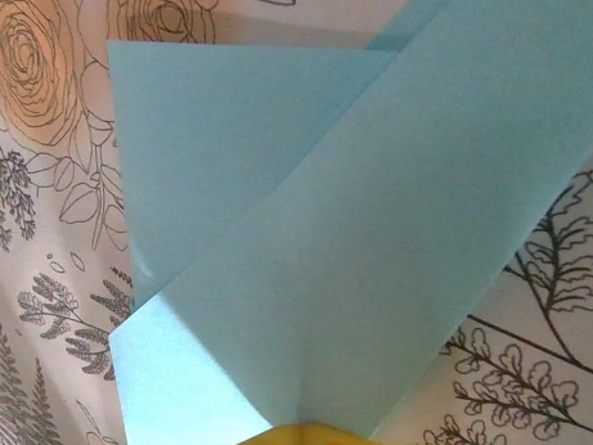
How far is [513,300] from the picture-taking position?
0.063 m

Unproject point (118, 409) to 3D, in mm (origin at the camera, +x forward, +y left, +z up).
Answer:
(127, 46, -49)

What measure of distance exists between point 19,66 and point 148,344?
0.067 metres

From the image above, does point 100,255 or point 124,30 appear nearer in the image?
point 124,30

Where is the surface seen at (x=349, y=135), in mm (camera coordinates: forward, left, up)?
(72, -7, 12)

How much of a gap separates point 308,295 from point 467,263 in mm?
27

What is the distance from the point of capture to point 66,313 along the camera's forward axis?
0.129m

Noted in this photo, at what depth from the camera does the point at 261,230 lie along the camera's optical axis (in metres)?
0.085

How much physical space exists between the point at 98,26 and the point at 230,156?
0.119 feet

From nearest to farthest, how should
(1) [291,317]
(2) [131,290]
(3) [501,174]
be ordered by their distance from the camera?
1. (3) [501,174]
2. (1) [291,317]
3. (2) [131,290]

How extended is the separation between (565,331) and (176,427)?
8.6cm

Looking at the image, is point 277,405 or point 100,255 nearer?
point 277,405

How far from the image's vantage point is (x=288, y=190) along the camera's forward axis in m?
0.080

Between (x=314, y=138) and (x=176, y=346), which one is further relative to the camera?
(x=176, y=346)

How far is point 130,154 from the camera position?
0.321 ft

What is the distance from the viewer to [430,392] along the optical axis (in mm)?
73

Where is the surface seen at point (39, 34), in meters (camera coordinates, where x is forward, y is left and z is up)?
(0.105, 0.053, 0.038)

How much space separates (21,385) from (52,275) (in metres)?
0.056

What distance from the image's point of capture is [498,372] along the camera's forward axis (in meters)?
0.067

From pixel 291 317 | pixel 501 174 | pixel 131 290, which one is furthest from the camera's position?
pixel 131 290

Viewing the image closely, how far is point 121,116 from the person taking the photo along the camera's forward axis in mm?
96

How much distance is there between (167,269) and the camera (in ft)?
0.332

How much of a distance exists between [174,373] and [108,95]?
0.058 m
